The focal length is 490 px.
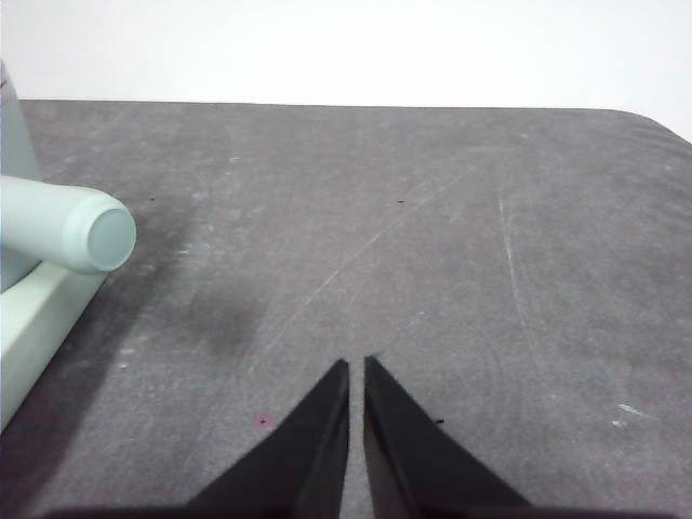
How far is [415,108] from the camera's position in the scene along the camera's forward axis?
68.7 centimetres

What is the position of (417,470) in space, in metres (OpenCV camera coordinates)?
(0.010, 0.032, 0.074)

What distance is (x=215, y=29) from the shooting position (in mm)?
633

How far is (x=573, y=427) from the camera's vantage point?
0.827 ft

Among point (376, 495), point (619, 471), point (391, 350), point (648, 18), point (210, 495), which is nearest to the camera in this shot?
point (210, 495)

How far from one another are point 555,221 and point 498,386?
8.36 inches

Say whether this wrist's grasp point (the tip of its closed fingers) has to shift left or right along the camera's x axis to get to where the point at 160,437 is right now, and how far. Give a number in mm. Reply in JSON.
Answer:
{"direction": "left", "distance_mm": 95}

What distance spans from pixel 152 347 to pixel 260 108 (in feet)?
1.487

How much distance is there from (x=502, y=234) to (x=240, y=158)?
0.282 m

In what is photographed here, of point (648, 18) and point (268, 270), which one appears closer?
point (268, 270)

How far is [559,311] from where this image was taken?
12.90 inches

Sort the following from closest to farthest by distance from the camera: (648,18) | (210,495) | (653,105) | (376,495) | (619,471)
(210,495), (376,495), (619,471), (648,18), (653,105)

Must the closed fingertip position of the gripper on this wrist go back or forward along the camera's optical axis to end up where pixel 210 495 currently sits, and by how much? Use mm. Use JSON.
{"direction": "back", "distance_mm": 54}

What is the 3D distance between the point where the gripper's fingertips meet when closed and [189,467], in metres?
0.145

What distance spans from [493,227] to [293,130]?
295 mm

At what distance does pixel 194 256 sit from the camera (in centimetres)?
36.5

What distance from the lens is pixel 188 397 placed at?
0.849 ft

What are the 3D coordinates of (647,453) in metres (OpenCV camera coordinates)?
(0.144, 0.096, 0.241)

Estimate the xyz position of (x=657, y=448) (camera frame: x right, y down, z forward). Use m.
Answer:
(0.151, 0.095, 0.243)

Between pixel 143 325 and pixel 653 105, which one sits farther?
pixel 653 105

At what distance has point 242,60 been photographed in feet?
2.143

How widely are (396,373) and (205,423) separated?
105mm

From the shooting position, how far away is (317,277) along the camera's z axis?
0.350m

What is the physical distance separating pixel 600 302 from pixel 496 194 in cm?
16.4

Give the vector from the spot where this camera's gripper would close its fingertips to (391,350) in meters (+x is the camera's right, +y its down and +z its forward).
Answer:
(0.021, 0.026, 0.169)

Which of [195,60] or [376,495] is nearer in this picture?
[376,495]

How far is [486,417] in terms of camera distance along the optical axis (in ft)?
0.836
